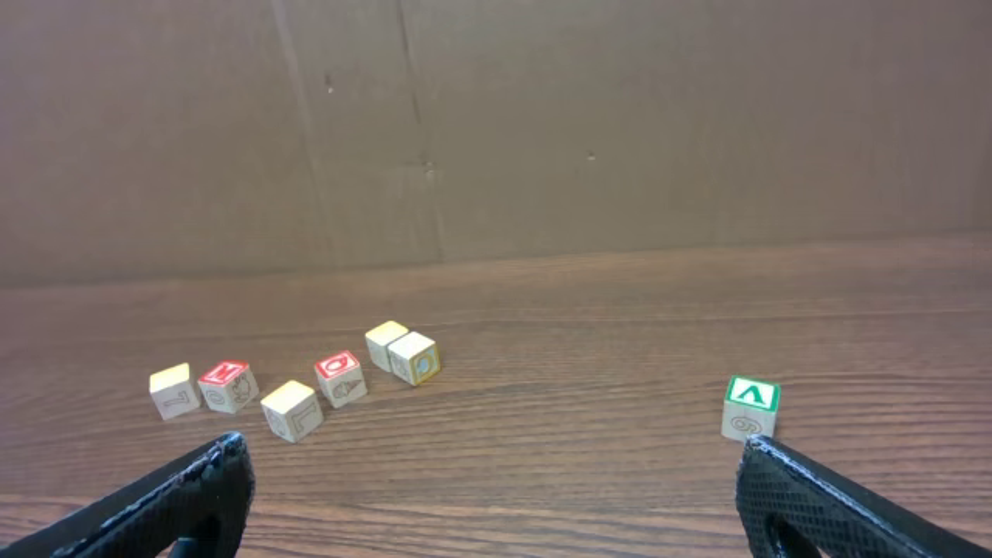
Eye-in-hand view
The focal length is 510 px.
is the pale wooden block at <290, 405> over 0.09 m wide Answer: No.
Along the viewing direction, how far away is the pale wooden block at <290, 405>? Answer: Its depth is about 0.372 m.
